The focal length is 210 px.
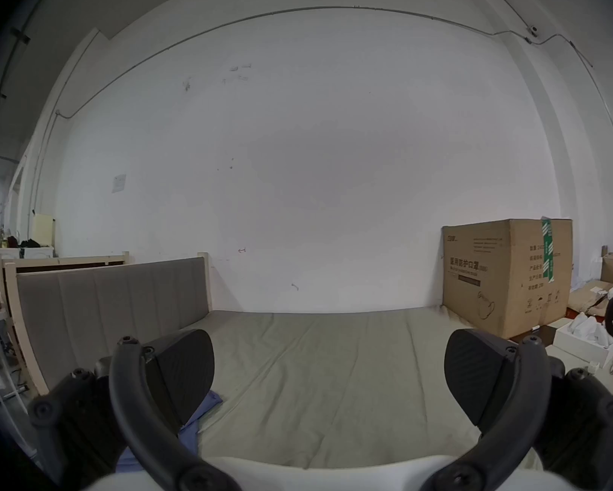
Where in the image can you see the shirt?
[201,410]

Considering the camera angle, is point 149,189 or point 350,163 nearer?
point 350,163

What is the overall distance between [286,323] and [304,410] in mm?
657

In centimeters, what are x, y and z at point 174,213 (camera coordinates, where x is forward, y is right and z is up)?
(138.4, -97.6, 21.5)

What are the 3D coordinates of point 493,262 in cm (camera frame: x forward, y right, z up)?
(66.3, 77.2, -8.4)

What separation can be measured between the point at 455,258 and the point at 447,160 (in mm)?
651

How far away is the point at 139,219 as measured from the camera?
1435 mm

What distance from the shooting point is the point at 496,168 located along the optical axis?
1053 millimetres

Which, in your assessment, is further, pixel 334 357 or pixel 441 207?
pixel 441 207

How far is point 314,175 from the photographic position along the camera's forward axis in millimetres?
1250

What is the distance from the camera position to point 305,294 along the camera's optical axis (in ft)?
4.170

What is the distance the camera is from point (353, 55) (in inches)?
46.62

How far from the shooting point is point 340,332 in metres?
0.943

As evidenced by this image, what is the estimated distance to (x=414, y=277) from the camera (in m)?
1.183

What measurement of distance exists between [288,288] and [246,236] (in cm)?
41.3

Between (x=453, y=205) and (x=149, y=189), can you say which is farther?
(x=149, y=189)

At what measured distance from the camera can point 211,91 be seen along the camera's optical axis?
1337mm

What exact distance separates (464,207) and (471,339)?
4.748ft
